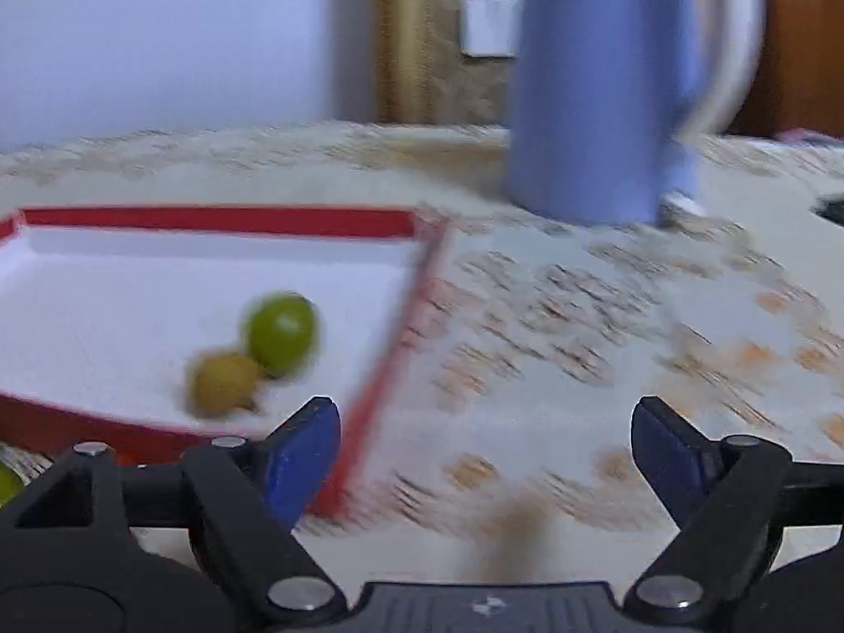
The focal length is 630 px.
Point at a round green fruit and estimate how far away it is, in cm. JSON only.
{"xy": [277, 334], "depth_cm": 24.4}
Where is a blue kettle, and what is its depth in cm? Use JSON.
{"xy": [617, 80], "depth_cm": 39.0}
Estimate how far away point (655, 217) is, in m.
0.426
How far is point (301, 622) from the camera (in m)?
0.053
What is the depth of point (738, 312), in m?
0.310
